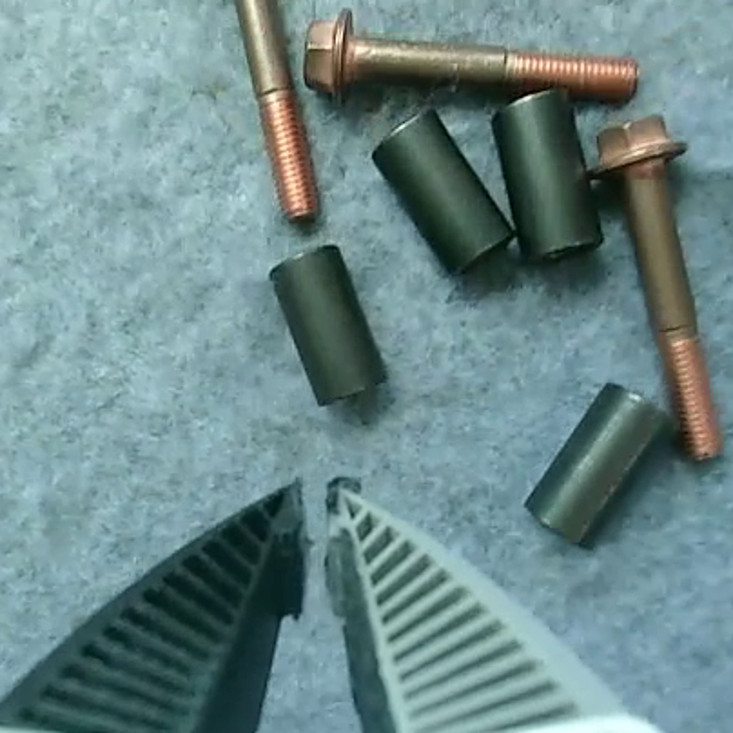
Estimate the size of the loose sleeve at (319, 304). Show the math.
Physical size ≈ 3.5 cm
Edge pixels: (300, 254), (355, 396)
Apparent size = √((355 - 300)² + (396 - 254)²) = 152 px
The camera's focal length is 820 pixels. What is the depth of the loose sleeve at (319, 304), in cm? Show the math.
Distance = focal length · physical size / apparent size = 820 · 3.5 / 152 = 18.9 cm
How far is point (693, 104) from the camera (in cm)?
18.7
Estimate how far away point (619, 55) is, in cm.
19.0
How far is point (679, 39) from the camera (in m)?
0.188
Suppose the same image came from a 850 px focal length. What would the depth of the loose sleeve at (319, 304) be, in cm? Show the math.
Distance = focal length · physical size / apparent size = 850 · 3.5 / 152 = 19.6 cm
